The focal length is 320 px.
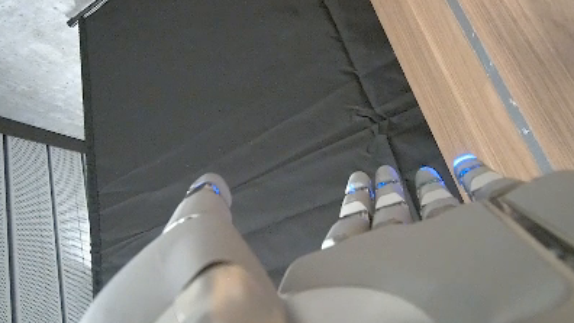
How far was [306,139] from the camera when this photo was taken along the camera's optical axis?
0.703 m

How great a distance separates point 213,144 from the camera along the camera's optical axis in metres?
0.799

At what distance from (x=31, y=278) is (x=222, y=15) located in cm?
135.1

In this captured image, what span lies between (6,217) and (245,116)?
1.302 m

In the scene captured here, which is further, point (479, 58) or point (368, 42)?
point (368, 42)

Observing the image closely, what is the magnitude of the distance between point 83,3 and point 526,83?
1.318 metres

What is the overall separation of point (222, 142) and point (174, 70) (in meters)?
0.266

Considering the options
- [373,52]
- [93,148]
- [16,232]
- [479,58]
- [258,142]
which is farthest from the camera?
[16,232]

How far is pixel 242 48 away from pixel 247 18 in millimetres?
77

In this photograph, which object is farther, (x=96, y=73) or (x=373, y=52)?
(x=96, y=73)

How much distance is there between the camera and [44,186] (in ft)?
5.310

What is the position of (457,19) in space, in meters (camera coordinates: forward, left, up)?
(0.286, -0.159, 0.122)

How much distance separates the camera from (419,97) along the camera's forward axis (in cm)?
50.1

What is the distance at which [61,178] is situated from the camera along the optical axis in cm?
171.6

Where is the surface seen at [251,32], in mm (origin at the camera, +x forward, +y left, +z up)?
(806, 89, 303)

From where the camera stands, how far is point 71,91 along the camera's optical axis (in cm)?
150.1

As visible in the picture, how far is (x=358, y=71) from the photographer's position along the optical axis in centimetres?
67.2

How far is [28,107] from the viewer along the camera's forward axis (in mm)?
1514

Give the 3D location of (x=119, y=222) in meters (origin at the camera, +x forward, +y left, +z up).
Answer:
(0.855, 0.428, -0.141)

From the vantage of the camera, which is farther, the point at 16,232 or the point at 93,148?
the point at 16,232

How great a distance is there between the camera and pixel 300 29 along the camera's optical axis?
746mm

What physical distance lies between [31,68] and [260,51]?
108.5 centimetres

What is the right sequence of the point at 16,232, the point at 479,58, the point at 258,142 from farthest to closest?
the point at 16,232 → the point at 258,142 → the point at 479,58
